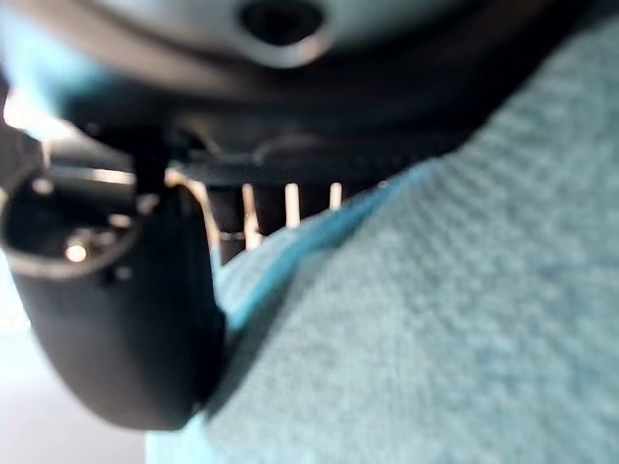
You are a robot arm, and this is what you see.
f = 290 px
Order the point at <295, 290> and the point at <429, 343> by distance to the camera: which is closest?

The point at <429, 343>

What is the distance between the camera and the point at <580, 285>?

3.1 cm

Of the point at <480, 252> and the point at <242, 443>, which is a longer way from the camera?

The point at <242, 443>

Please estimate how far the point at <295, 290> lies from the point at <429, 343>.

3.3 cm

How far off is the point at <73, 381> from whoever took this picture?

6.2 cm

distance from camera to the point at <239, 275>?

9.5 cm

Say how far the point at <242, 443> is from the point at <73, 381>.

3.9 cm

